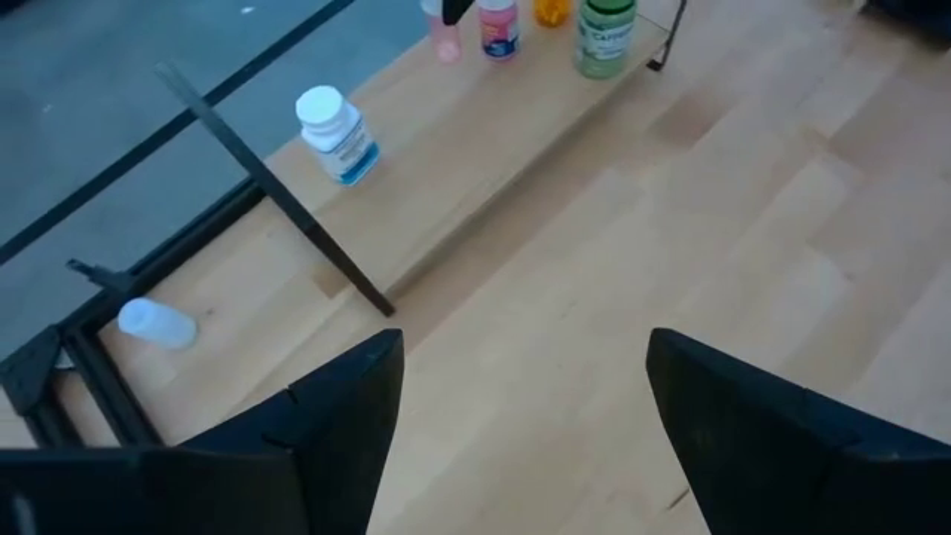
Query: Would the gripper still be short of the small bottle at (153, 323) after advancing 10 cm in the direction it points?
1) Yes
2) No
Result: 1)
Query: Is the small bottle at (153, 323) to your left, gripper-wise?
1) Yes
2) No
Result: 1)
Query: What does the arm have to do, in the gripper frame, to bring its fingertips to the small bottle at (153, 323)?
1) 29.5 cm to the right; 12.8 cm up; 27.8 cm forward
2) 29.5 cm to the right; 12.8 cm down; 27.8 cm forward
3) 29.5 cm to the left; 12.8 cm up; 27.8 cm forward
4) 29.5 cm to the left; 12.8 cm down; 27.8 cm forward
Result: 4)
